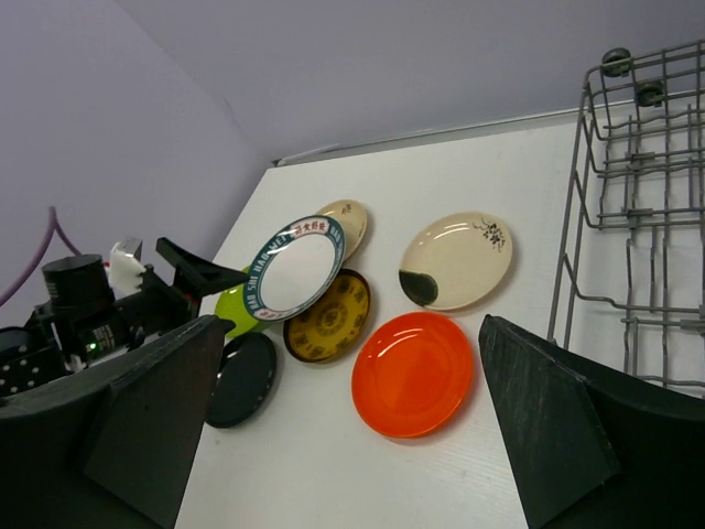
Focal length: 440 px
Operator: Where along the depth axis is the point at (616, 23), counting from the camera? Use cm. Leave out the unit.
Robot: 49.6
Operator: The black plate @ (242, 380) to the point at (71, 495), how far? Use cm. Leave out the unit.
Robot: 60.3
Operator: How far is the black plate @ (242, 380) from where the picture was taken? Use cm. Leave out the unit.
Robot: 64.7
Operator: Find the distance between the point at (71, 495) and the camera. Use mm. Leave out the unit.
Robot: 71
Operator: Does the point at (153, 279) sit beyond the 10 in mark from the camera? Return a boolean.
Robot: true
